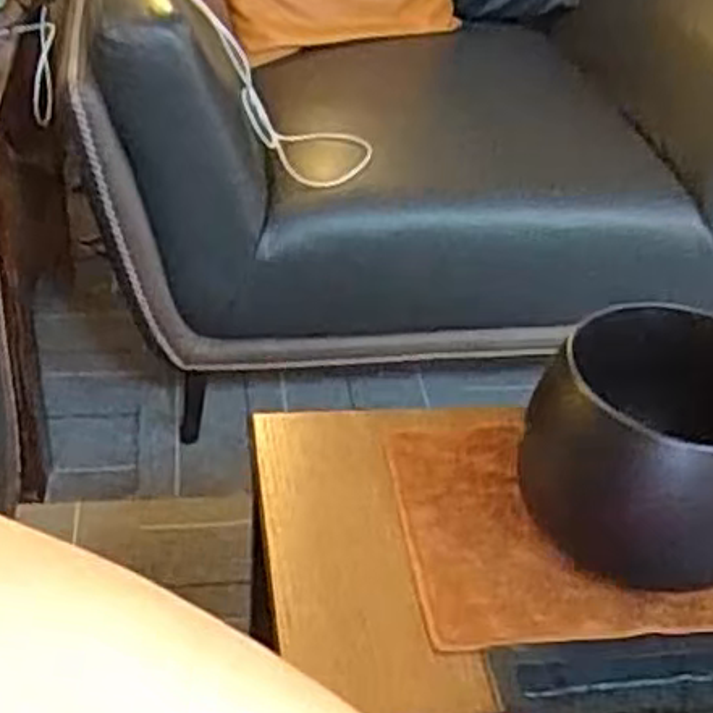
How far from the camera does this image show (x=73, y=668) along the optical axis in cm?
24.4

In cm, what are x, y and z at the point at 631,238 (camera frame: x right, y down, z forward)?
(34.4, -14.6, 130.0)

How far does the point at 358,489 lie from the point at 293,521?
44mm

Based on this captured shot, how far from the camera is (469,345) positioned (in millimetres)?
1355

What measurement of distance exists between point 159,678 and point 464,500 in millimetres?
377

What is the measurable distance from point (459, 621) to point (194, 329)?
817 millimetres

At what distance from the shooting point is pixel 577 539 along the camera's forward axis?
555 millimetres

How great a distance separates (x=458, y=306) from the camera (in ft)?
4.348

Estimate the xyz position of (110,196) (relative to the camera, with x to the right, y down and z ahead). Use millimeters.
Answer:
(-278, -179, 1148)

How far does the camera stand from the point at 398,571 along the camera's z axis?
56.5cm

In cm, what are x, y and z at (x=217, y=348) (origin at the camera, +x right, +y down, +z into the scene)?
(-17.8, -0.9, 129.7)

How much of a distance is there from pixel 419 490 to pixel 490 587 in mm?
80

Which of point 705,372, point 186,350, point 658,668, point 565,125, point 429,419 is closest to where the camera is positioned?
point 658,668

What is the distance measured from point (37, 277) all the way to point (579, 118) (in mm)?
913

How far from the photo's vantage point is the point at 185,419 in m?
1.480

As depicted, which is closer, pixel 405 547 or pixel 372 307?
pixel 405 547

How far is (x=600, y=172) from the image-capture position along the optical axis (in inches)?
60.65

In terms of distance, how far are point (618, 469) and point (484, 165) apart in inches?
42.93

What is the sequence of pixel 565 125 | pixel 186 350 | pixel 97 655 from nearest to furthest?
1. pixel 97 655
2. pixel 186 350
3. pixel 565 125

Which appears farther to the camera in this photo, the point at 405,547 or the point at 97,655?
the point at 405,547

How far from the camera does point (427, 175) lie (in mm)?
1533

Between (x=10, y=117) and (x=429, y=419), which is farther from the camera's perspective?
(x=10, y=117)

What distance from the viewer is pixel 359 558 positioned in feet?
1.878
